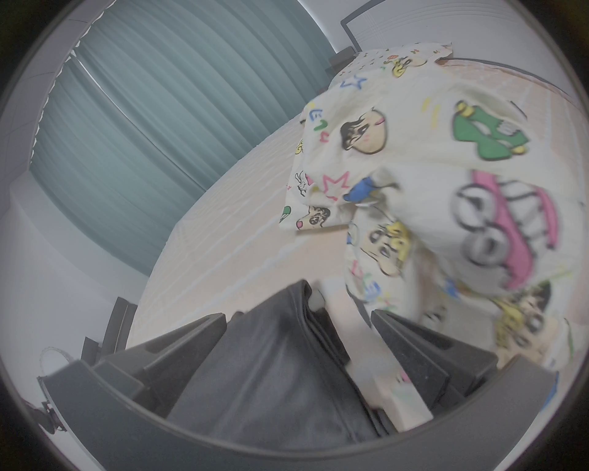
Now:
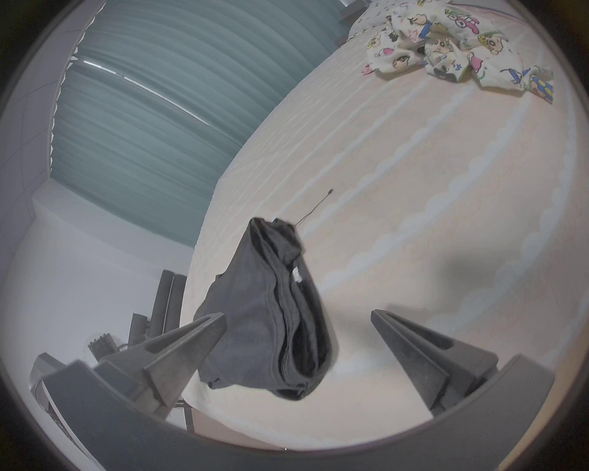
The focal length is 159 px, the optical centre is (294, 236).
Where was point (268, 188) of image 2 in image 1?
[173, 316]
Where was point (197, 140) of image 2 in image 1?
[163, 176]
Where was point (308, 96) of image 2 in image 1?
[249, 179]
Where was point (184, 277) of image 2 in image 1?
[136, 307]
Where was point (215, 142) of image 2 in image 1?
[180, 181]
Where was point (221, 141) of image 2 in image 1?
[186, 181]
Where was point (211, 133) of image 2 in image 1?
[177, 172]
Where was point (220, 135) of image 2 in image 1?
[186, 174]
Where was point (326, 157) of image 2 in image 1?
hidden
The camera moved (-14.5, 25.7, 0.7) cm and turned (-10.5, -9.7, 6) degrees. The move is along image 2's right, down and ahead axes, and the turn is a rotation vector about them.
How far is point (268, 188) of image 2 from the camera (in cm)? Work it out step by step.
Match in image 1: (173, 316)
Lens distortion: too large to triangulate
Depth ≈ 35.1 cm
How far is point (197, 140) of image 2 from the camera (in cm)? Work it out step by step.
Match in image 1: (163, 176)
Lens distortion: too large to triangulate
Depth ≈ 122.9 cm
